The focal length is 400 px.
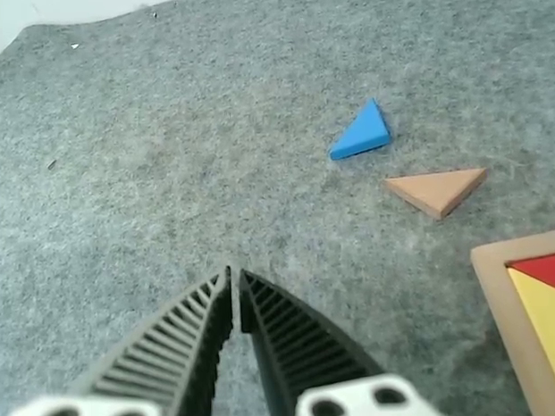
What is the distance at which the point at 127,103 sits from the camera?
355 mm

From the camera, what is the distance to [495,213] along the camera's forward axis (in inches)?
7.75

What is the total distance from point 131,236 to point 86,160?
10.4 cm

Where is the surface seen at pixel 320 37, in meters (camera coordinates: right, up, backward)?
(0.033, 0.134, -0.316)

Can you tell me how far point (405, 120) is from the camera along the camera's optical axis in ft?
0.799

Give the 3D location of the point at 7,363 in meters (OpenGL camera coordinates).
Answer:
(-0.163, -0.094, -0.241)

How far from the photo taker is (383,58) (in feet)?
0.921

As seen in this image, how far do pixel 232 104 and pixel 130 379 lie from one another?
25.1cm

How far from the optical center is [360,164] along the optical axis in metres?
0.238

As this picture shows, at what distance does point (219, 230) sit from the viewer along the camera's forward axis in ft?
0.803

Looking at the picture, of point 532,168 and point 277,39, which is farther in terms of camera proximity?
point 277,39

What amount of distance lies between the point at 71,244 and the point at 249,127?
0.148 metres

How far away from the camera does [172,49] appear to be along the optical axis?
38.3 centimetres

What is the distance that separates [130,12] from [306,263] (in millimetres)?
409

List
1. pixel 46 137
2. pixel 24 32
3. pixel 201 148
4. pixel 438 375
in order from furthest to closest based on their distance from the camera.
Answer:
pixel 24 32
pixel 46 137
pixel 201 148
pixel 438 375

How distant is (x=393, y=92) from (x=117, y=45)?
0.306 m

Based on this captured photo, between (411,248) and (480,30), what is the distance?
0.166 m

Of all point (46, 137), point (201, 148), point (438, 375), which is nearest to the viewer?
point (438, 375)

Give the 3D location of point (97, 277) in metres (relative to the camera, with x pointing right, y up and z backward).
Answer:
(-0.113, -0.043, -0.252)

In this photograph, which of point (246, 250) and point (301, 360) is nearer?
point (301, 360)

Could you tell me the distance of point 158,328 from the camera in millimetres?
97

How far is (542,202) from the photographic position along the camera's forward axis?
19.3cm

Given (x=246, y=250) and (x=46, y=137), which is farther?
(x=46, y=137)
